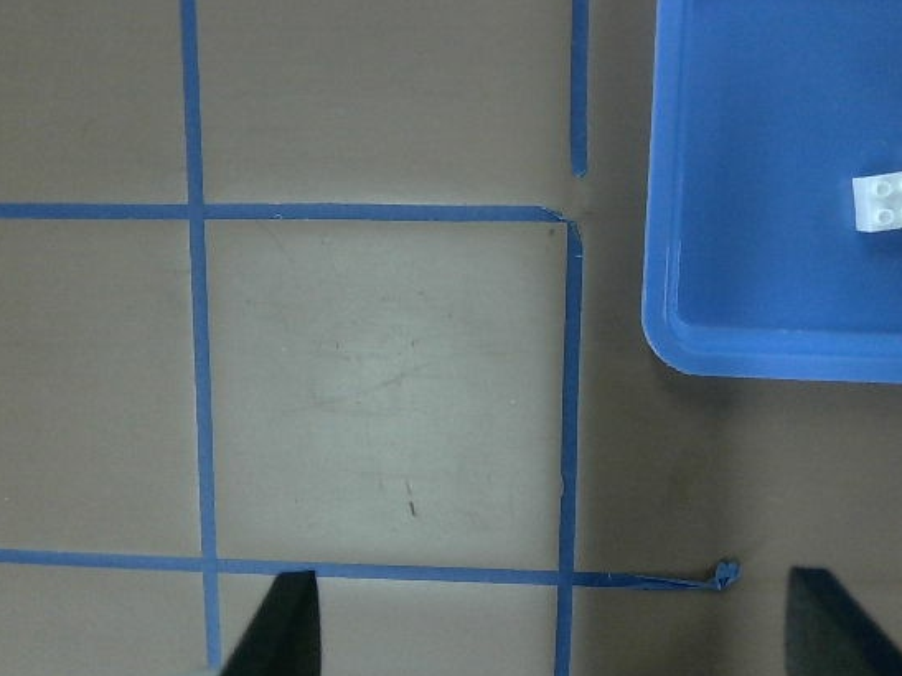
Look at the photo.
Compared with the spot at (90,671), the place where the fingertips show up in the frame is higher.
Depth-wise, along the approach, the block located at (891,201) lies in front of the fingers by 29.2cm.
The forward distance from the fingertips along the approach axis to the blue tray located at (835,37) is 31.0cm.
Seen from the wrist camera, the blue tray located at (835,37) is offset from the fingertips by 18.7cm right.
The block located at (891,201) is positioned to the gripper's right.
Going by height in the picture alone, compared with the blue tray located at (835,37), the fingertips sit lower.
